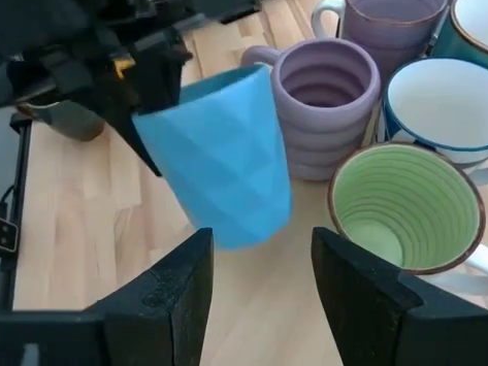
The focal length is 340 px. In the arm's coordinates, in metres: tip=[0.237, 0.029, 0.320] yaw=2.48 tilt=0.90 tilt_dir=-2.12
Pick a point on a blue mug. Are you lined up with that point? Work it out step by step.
Blue mug: pixel (227, 160)
Going straight down, the gripper lands at: (281, 324)
Gap right in the image ≈ -0.023 m
Gap up in the image ≈ 0.068 m
Image right, in the arm's axes = (cos(yaw), sin(yaw)) = (cos(2.48), sin(2.48)) = (-0.789, 0.614)
Image up, in the arm's axes = (-sin(yaw), cos(yaw)) = (-0.614, -0.789)
Move = gap right · image right + gap up · image up = -0.023 · (-0.789, 0.614) + 0.068 · (-0.614, -0.789) = (-0.024, -0.068) m
Target = tip + move = (0.237, 0.029) + (-0.024, -0.068) = (0.213, -0.039) m
Distance to move = √((-0.024)² + (-0.068)²) = 0.072 m
Lined up (within 0.02 m)? 0.072 ≥ 0.02, so no
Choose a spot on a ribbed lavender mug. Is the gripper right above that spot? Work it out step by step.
Ribbed lavender mug: pixel (320, 98)
Going straight down, the gripper lands at: (281, 324)
Gap right in the image ≈ 0.051 m
Gap up in the image ≈ 0.185 m
Image right, in the arm's axes = (cos(yaw), sin(yaw)) = (cos(2.48), sin(2.48)) = (-0.789, 0.614)
Image up, in the arm's axes = (-sin(yaw), cos(yaw)) = (-0.614, -0.789)
Move = gap right · image right + gap up · image up = 0.051 · (-0.789, 0.614) + 0.185 · (-0.614, -0.789) = (-0.154, -0.115) m
Target = tip + move = (0.237, 0.029) + (-0.154, -0.115) = (0.083, -0.086) m
Distance to move = √((-0.154)² + (-0.115)²) = 0.192 m
Lined up (within 0.02 m)? 0.192 ≥ 0.02, so no
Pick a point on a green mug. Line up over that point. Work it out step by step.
Green mug: pixel (408, 206)
Going straight down, the gripper lands at: (281, 324)
Gap right in the image ≈ 0.102 m
Gap up in the image ≈ 0.073 m
Image right, in the arm's axes = (cos(yaw), sin(yaw)) = (cos(2.48), sin(2.48)) = (-0.789, 0.614)
Image up, in the arm's axes = (-sin(yaw), cos(yaw)) = (-0.614, -0.789)
Move = gap right · image right + gap up · image up = 0.102 · (-0.789, 0.614) + 0.073 · (-0.614, -0.789) = (-0.125, 0.005) m
Target = tip + move = (0.237, 0.029) + (-0.125, 0.005) = (0.112, 0.034) m
Distance to move = √((-0.125)² + 0.005²) = 0.125 m
Lined up before moving (within 0.02 m)? 0.125 ≥ 0.02, so no
